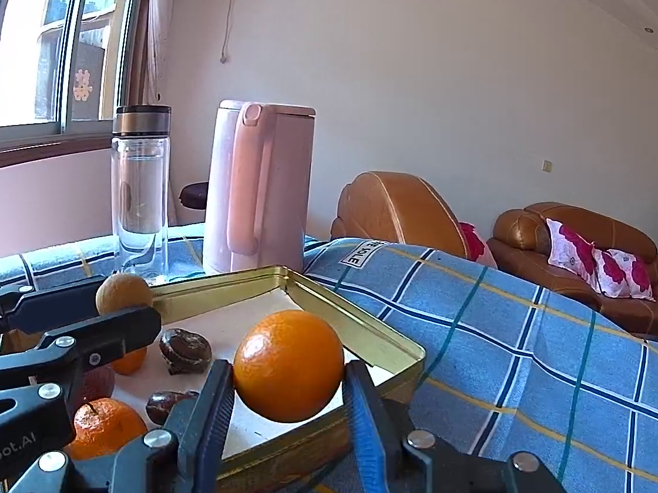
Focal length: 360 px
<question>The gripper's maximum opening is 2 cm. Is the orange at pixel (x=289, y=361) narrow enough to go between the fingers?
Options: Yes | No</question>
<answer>No</answer>
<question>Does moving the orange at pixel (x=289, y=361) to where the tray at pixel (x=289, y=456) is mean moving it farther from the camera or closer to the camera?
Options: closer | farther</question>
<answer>farther</answer>
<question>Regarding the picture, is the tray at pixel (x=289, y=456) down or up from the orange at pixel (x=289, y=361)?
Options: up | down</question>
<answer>down</answer>
